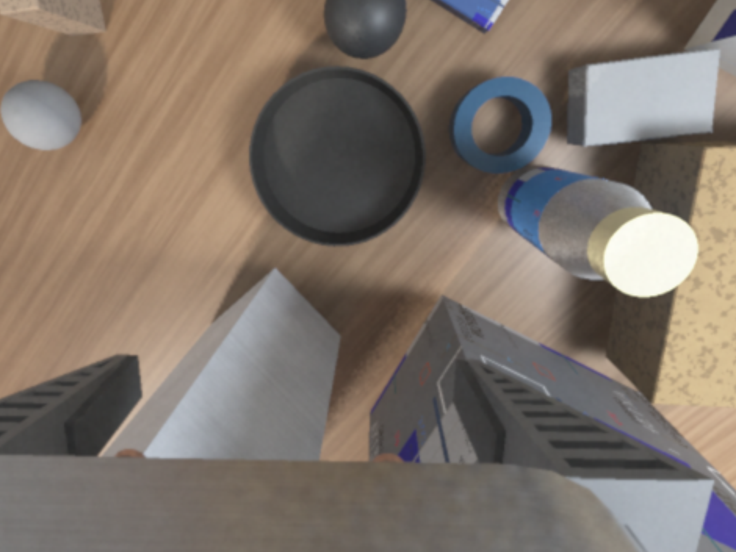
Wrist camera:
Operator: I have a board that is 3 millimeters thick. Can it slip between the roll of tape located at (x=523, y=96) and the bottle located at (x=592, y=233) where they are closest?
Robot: yes
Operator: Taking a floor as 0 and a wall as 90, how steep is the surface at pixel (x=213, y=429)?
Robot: 90 deg
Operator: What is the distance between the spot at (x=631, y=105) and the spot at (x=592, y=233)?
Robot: 108 millimeters
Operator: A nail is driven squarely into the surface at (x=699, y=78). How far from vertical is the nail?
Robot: 0 deg
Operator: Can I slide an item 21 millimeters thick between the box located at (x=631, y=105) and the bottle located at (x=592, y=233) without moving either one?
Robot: no
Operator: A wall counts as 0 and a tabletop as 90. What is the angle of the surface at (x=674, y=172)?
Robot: 0 deg
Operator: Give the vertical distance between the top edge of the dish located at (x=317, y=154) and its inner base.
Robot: 17 millimeters
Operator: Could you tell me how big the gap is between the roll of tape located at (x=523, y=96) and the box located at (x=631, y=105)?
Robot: 15 millimeters
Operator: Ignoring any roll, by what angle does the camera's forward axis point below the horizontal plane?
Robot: 71 deg
